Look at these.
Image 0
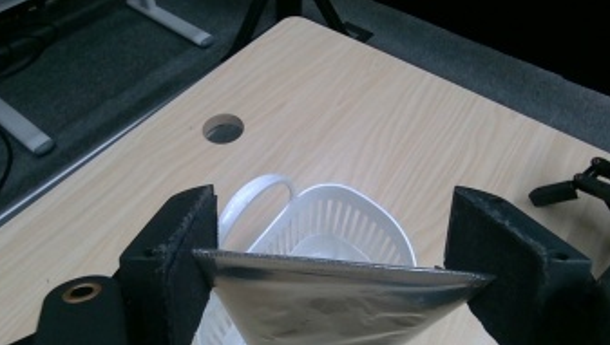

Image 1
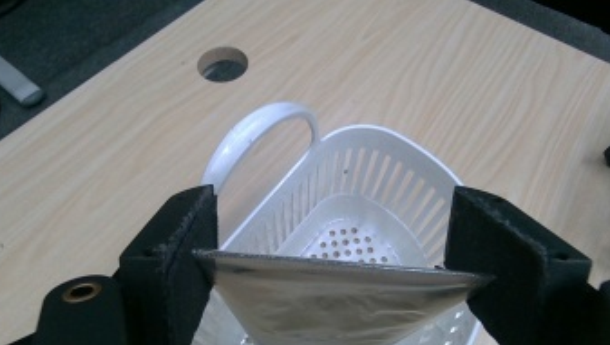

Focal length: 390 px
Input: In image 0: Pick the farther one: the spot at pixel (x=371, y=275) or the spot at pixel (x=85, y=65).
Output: The spot at pixel (x=85, y=65), I'd say.
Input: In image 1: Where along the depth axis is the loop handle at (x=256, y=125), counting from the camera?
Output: I'd say 15.2 cm.
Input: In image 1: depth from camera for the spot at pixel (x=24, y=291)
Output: 26.7 cm.
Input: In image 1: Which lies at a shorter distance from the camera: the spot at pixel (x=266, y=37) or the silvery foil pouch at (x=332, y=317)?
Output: The silvery foil pouch at (x=332, y=317) is closer to the camera.
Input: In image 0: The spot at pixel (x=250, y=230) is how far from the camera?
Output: Close to 39.5 cm.
